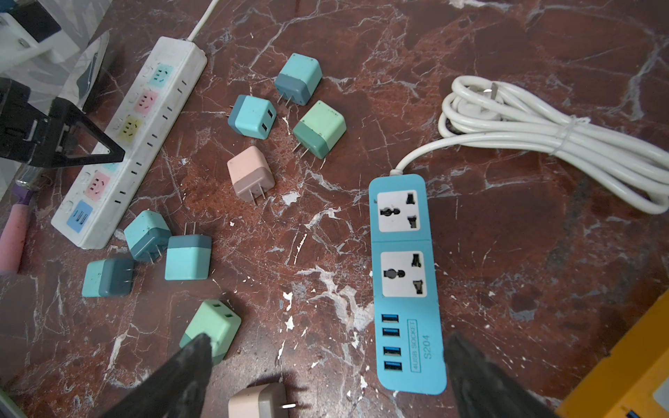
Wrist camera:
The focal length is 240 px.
Side to side, the width of the blue power strip located at (x=407, y=321) is about 5 centimeters.
